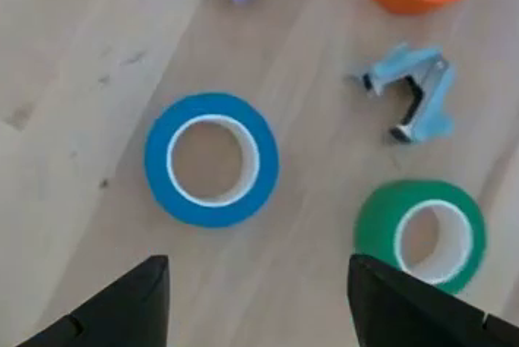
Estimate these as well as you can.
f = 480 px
1. Lateral shift needed to align the end effector with the green tape roll at (x=402, y=198)? No need to be exact. Reply in plain English.
It comes to 3 inches right.
2. how much the gripper must go left-right, up-down and front-back for touching the blue tape roll at (x=217, y=109)? No need to be exact. Reply in plain English.
0 inches left, 1 inch up and 5 inches forward in the hand's frame.
3. depth from camera for the green tape roll at (x=402, y=198)
No need to be exact. Reply in plain English.
That's 9 inches.
